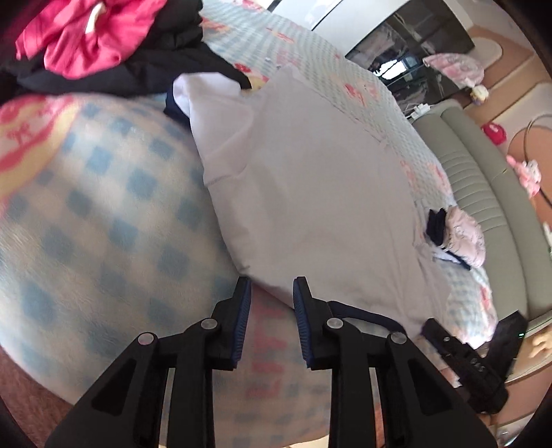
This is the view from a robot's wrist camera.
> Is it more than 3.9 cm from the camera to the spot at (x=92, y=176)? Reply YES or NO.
YES
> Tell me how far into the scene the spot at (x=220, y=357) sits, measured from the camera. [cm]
6 cm
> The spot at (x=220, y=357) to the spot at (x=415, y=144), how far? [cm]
101 cm
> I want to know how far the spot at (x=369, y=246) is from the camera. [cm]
21 cm
